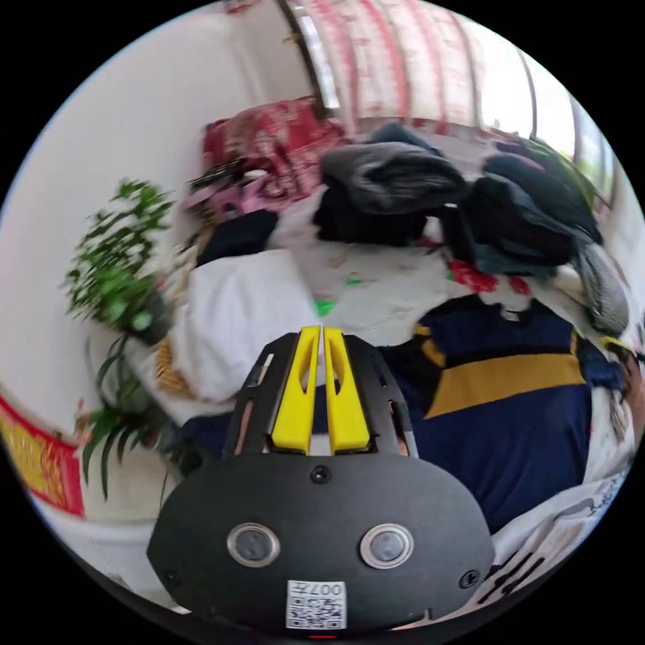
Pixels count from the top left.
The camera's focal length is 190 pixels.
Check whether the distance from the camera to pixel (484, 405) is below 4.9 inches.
No
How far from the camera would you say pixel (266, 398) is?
2.9 inches
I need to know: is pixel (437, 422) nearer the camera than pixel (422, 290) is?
Yes
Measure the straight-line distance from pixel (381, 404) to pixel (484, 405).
10.6 inches
